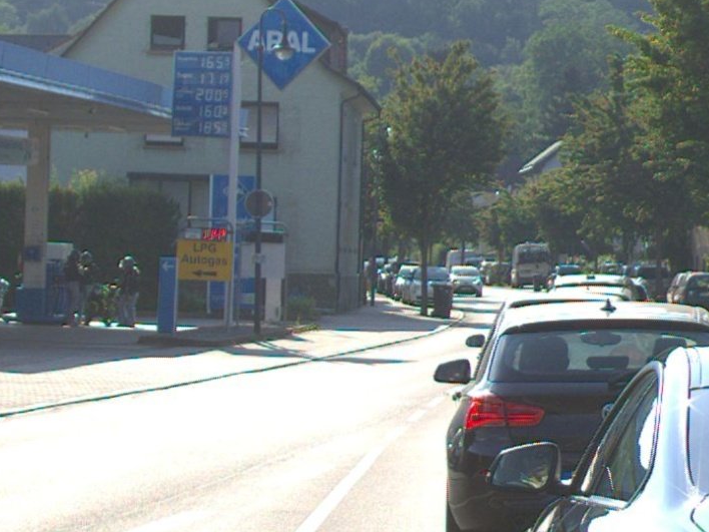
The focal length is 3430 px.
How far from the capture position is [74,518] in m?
22.1

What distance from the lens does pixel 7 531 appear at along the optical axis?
21.1 m

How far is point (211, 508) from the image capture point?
23.1 meters

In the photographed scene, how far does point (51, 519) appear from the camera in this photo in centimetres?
2207

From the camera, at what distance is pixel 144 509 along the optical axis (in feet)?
76.5

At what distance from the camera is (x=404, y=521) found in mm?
21901

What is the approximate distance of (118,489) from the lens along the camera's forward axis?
1003 inches

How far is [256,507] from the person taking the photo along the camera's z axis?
76.3ft

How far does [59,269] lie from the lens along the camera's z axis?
264 feet
